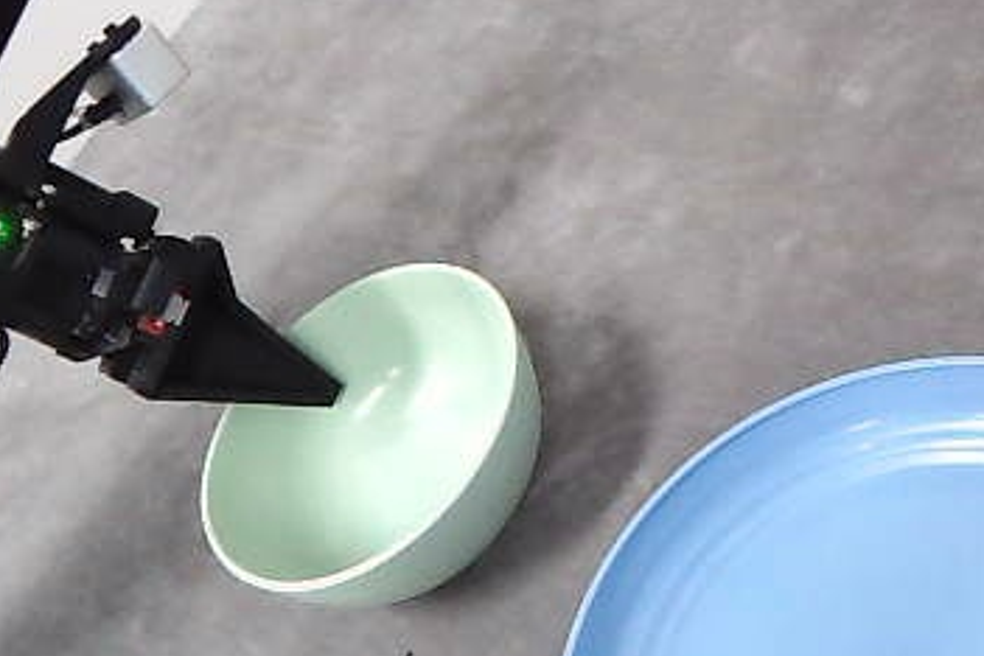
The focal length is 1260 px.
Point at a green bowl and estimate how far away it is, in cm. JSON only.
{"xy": [357, 503], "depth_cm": 49.8}
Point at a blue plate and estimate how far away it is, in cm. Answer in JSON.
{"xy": [932, 559], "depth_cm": 35.7}
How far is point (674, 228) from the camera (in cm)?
48.9
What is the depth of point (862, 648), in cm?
35.4
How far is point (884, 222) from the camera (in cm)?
43.6
